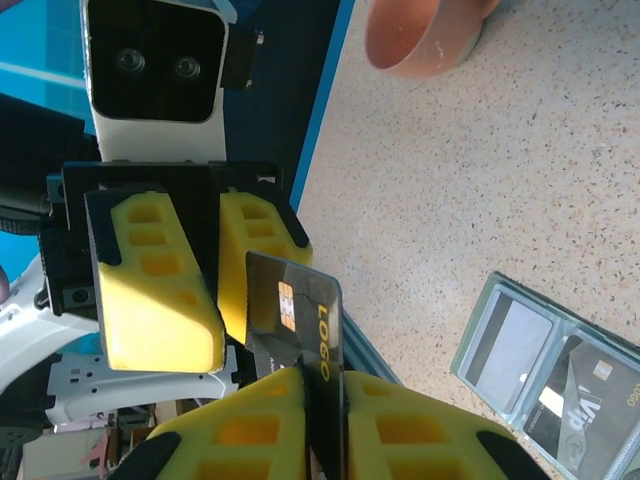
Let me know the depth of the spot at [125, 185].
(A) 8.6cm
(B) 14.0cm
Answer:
(B) 14.0cm
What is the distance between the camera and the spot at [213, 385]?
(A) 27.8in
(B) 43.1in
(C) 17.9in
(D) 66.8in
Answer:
(C) 17.9in
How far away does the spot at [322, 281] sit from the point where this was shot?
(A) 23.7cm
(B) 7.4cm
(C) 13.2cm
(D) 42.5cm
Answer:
(B) 7.4cm
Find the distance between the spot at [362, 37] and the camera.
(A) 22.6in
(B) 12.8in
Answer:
(A) 22.6in
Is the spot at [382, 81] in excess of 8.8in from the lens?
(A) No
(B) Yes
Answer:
(B) Yes
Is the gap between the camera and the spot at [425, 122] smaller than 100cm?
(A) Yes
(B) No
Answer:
(A) Yes
